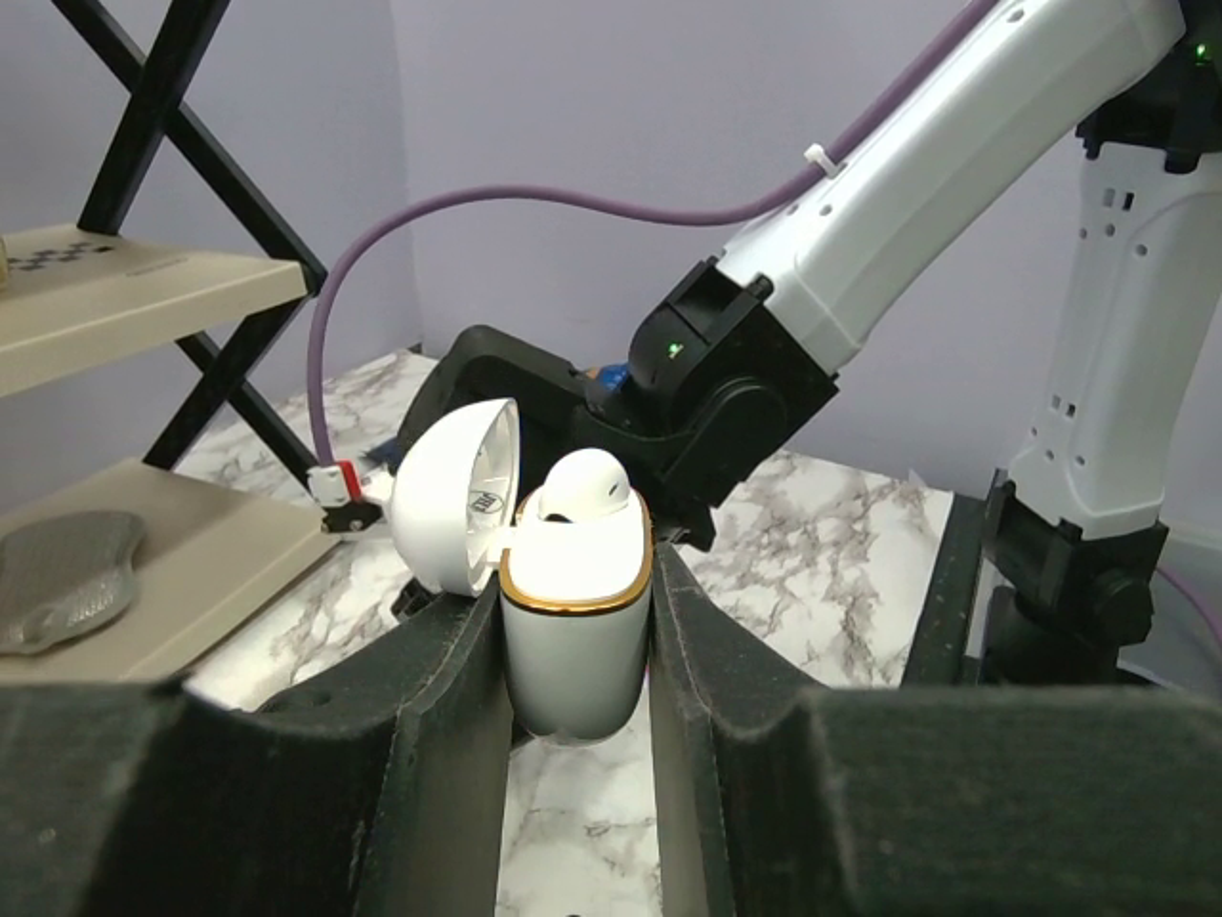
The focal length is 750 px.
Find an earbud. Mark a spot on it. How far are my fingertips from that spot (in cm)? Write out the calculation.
Where the fingertips would meet: pixel (584, 562), depth ≈ 14.9 cm
Earbud: pixel (587, 486), depth ≈ 13.0 cm
Ahead = object depth - fingertip depth = 13.0 - 14.9 = -1.9 cm
Right of the fingertips ≈ 0.1 cm
Down from the fingertips ≈ -1.6 cm
Total distance = √(ahead² + right² + down²) = √((-1.9)² + 0.1² + (-1.6)²) = 2.5 cm
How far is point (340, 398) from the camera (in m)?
0.868
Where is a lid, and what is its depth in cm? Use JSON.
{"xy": [455, 482], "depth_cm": 10.7}
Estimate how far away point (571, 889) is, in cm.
36.9
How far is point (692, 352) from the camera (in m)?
0.294
